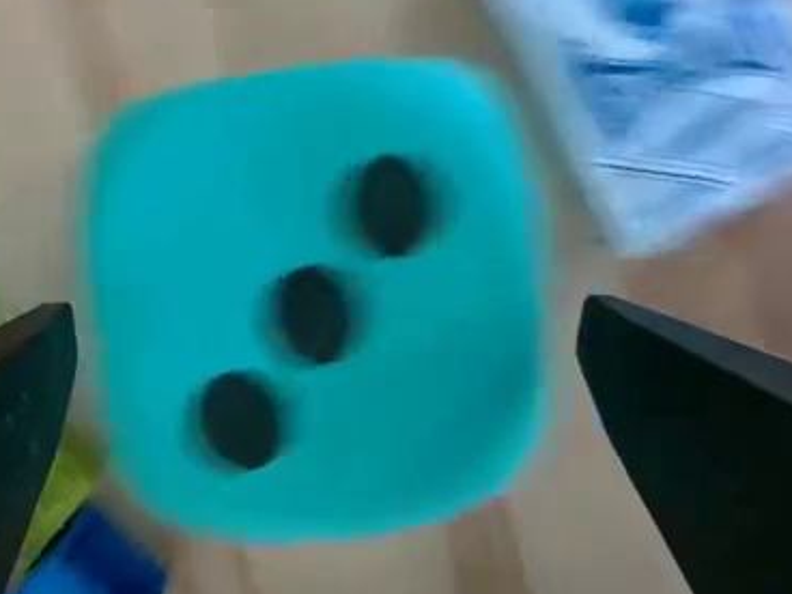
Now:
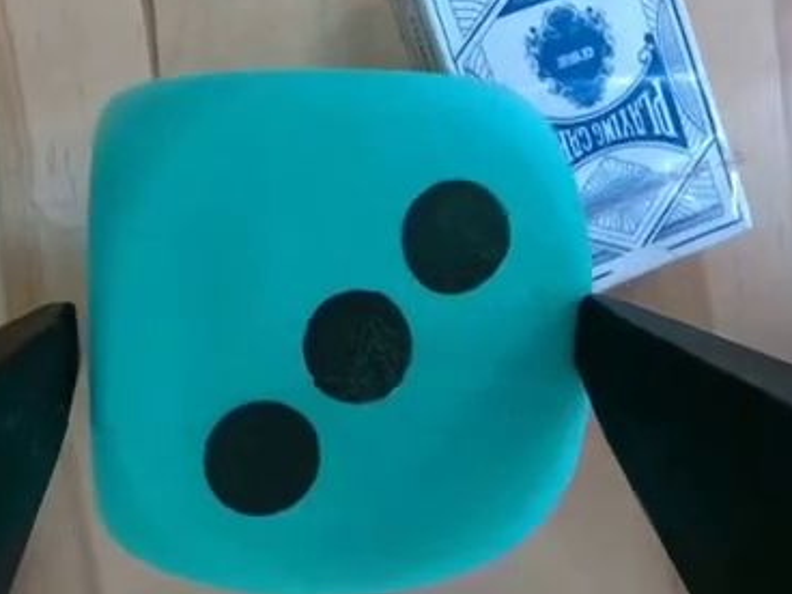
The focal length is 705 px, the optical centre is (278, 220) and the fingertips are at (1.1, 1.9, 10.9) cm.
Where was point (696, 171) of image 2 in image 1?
out of view
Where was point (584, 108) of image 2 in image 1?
[663, 46]
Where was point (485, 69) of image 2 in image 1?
[556, 19]
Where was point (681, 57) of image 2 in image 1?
out of view
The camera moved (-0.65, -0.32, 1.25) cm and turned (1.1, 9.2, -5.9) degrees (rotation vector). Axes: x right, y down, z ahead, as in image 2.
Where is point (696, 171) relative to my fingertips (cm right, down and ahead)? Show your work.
In image 1: out of view, so can't triangulate
Estimated depth ≈ 18.0 cm
Right of the camera = (x - centre x) · depth / focal length = (696 - 278) · 18.0 / 705 = 10.7 cm
Down from the camera = (y - centre y) · depth / focal length = (171 - 220) · 18.0 / 705 = -1.3 cm
From the fingertips = (right, down, depth) - fingertips = (10.7, -1.3, 18.0) - (1.1, 1.9, 10.9) = (9.6, -3.2, 7.1) cm
Between the fingers? no
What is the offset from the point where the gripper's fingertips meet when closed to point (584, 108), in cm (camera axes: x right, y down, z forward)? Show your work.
In image 1: (663, 46)
Lens distortion: small
Without the rotation = (663, 46) rotated by (-1.1, -9.2, 5.9) degrees = (539, 104)
Disparity in x = 539 - 584 = -45 px
Pixels from centre = 539 - 278 = 261 px
Depth = (focal length · move right - pixels from centre · move ahead) / disparity = (705 · (-0.65) - 261 · 1.25) / (-45) = (-458.25 - 326.25) / (-45) = -784.5 / (-45) = 17.4 cm
Right of the camera = (x - centre x) · depth / focal length = (584 - 278) · 17.4 / 705 = 7.6 cm
Down from the camera = (y - centre y) · depth / focal length = (108 - 220) · 17.4 / 705 = -2.8 cm
From the fingertips = (right, down, depth) - fingertips = (7.6, -2.8, 17.4) - (1.1, 1.9, 10.9) = (6.5, -4.7, 6.5) cm
Between the fingers? no
